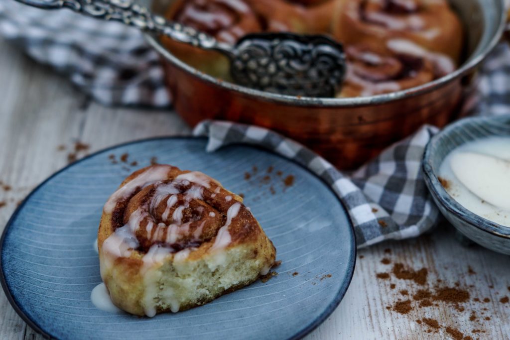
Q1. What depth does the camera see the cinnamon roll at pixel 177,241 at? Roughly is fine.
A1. Approximately 45 centimetres.

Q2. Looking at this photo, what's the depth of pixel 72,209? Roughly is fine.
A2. It's 51 centimetres away.

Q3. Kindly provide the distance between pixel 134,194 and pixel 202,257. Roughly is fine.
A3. ~7 centimetres

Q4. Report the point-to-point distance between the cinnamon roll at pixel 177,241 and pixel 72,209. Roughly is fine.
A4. About 10 centimetres, straight-line.

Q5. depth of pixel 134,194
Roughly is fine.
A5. Roughly 48 centimetres from the viewpoint.

